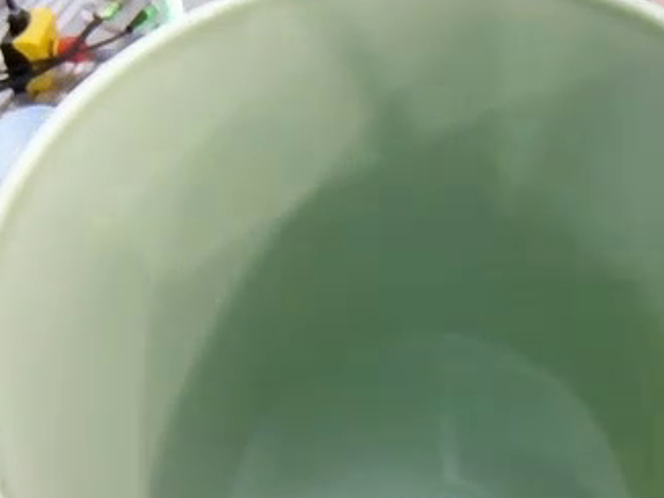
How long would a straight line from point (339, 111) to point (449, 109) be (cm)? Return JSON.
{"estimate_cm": 1.8}
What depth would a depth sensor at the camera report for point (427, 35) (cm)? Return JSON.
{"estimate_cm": 11.5}
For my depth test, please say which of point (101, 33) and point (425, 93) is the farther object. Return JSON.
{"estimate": "point (101, 33)"}
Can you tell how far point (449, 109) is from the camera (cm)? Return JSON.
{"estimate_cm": 12.1}
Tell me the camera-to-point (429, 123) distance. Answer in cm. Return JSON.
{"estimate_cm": 12.3}
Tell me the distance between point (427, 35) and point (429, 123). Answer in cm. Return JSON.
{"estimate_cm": 1.6}
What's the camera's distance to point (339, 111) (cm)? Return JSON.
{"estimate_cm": 12.2}
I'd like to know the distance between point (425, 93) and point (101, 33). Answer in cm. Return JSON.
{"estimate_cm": 86.2}
